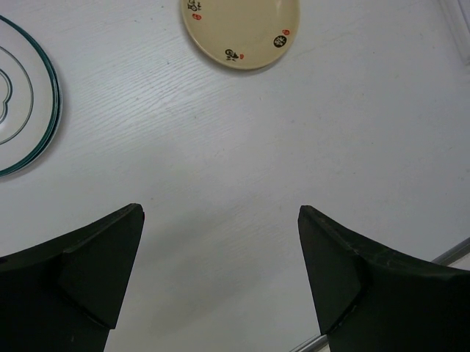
Question: What side-to-side motion aligns the claw with the tan plate seen at (245, 34) (centimetres)?
Answer: Right by 2.4 cm

Question: How far to go forward till I'm level with the tan plate seen at (245, 34) (centimetres)?
Answer: ~29.7 cm

